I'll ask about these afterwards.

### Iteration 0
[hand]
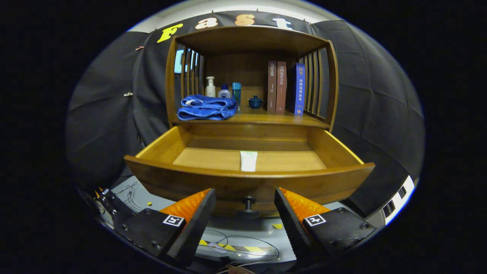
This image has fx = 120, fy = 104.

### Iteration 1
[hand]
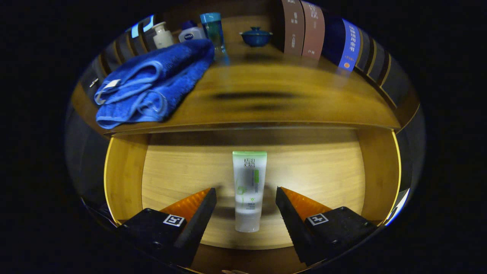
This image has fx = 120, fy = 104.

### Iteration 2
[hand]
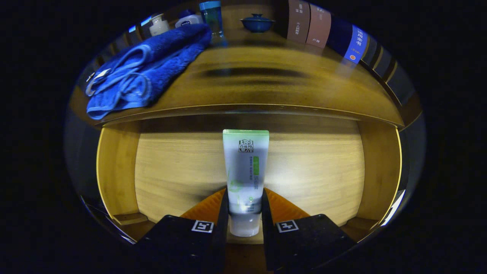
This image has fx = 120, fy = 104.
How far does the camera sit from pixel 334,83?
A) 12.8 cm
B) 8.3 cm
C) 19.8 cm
B
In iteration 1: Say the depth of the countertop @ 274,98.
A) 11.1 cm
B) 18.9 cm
A
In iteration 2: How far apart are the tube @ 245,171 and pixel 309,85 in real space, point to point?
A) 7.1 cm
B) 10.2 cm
B
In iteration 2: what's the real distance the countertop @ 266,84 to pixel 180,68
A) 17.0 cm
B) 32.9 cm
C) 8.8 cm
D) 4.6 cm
C
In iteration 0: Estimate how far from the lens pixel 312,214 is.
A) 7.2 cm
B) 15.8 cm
A
